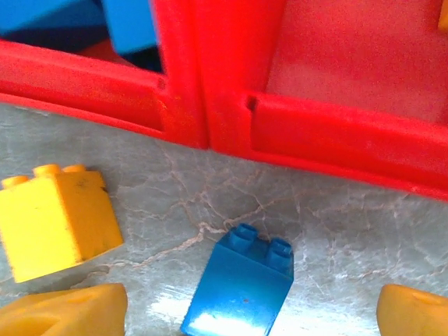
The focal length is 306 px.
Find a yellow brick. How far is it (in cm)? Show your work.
Pixel: (58, 222)
Endpoints: (38, 167), (71, 266)
Apparent span = sqrt((71 - 38)**2 + (266 - 167)**2) = 104 px
Physical span ~ 4.3 cm
Distance from the camera = focal length * physical span / apparent span = 306 * 4.3 / 104 = 12.7 cm
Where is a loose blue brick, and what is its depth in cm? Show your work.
Pixel: (240, 296)
Endpoints: (203, 274), (280, 309)
Apparent span = sqrt((280 - 203)**2 + (309 - 274)**2) = 85 px
Physical span ~ 3.1 cm
Distance from the camera = focal length * physical span / apparent span = 306 * 3.1 / 85 = 11.2 cm
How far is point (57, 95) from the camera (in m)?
0.112
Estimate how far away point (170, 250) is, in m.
0.149
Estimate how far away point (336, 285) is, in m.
0.139
